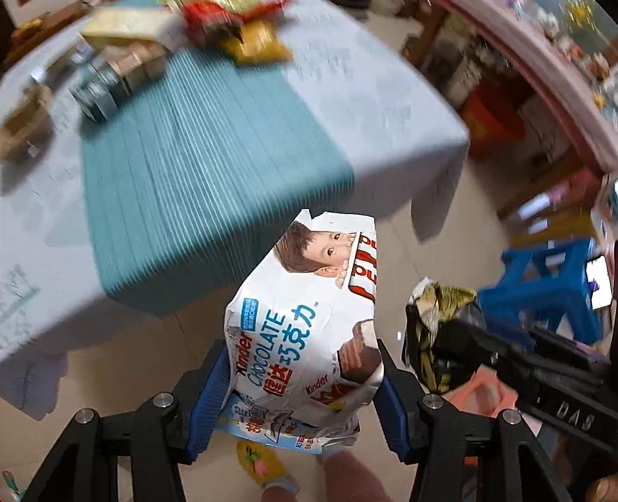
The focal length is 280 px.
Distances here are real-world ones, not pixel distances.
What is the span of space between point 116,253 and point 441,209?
425 millimetres

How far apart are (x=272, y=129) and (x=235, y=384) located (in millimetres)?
211

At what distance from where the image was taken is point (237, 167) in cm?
22.0

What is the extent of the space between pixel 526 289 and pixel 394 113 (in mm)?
794

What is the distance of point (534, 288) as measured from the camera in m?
0.678

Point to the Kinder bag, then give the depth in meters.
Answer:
[309, 322], 0.092 meters

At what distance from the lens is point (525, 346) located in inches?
3.84

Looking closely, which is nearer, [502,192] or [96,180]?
[96,180]

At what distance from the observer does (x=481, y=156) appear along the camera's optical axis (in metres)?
1.133

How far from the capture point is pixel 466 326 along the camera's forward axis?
0.128 metres

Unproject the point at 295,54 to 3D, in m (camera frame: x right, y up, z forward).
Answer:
(-0.012, 0.237, 0.279)

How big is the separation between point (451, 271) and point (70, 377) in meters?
1.415

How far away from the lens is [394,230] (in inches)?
37.48

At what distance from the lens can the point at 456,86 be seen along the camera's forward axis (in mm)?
1151

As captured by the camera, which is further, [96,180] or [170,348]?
[170,348]

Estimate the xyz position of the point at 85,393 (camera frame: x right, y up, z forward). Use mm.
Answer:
(-738, -455, 626)

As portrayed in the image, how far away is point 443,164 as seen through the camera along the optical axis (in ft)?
1.004

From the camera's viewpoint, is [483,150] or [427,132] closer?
[427,132]
